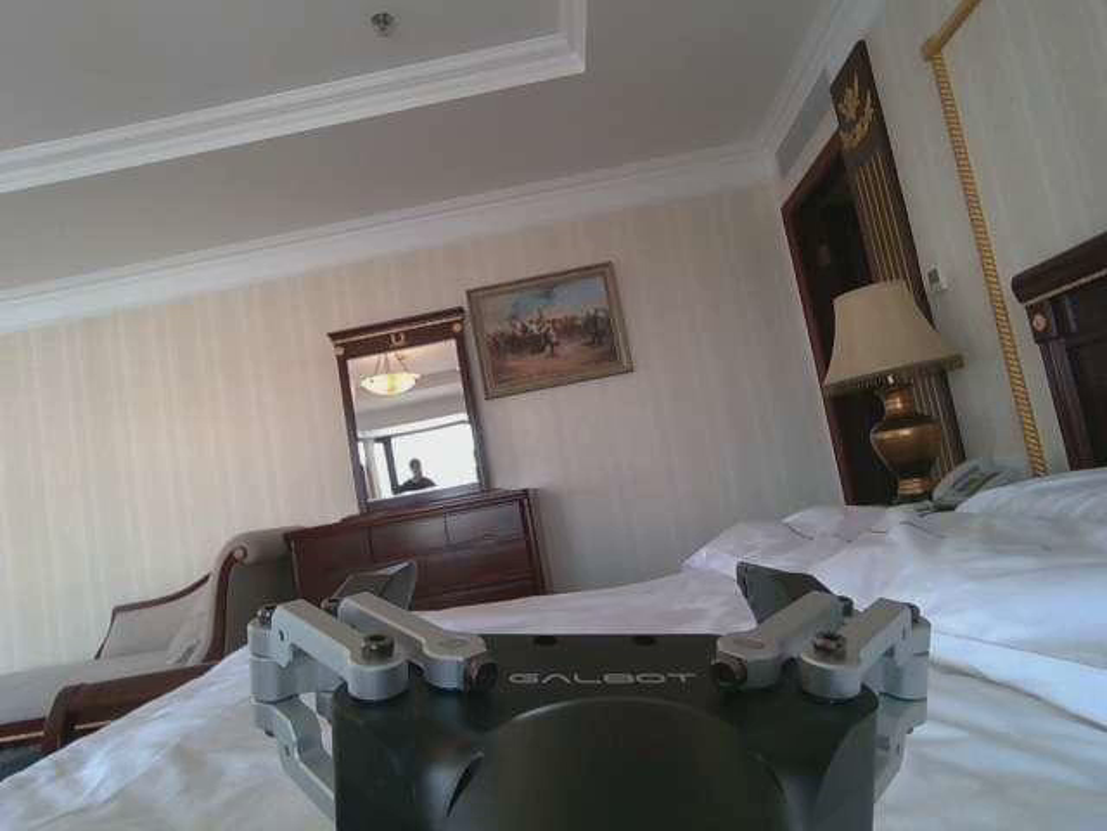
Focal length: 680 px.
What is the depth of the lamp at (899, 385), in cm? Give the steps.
Actual size ≈ 58.8 cm
Endpoints: (841, 294), (940, 447)
Size in pixels = √((940 - 841)² + (447 - 294)²) = 182 px
Depth = focal length · actual size / size in pixels = 680 · 58.8 / 182 = 219.7 cm
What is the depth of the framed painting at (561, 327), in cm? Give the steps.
Actual size ≈ 77.9 cm
Endpoints: (477, 344), (621, 316)
Size in pixels = √((621 - 477)² + (344 - 316)²) = 147 px
Depth = focal length · actual size / size in pixels = 680 · 77.9 / 147 = 360.4 cm
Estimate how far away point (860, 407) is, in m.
3.292
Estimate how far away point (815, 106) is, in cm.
294.4
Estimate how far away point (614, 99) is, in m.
2.982
